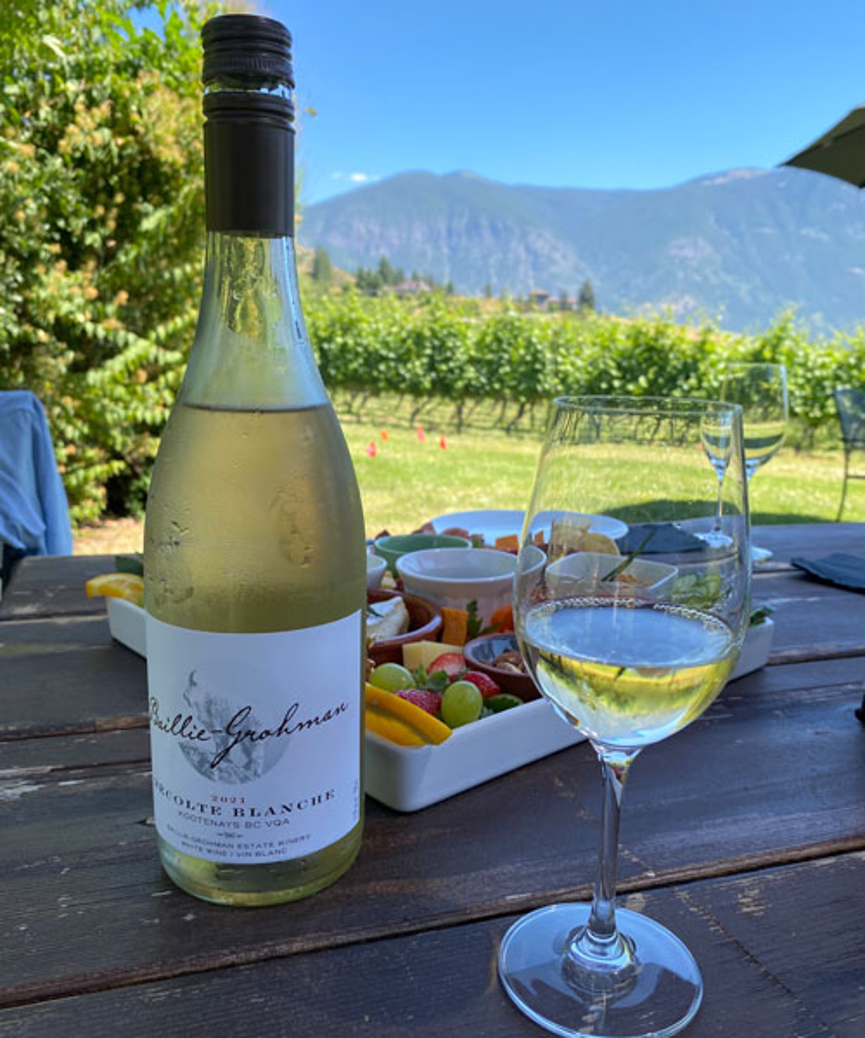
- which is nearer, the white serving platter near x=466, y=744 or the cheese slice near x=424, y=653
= white serving platter
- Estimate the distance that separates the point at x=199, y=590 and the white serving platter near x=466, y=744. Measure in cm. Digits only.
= 14.4
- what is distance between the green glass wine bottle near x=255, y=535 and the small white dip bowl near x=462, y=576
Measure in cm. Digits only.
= 27.1
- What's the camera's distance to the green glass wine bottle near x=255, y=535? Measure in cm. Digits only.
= 47.3
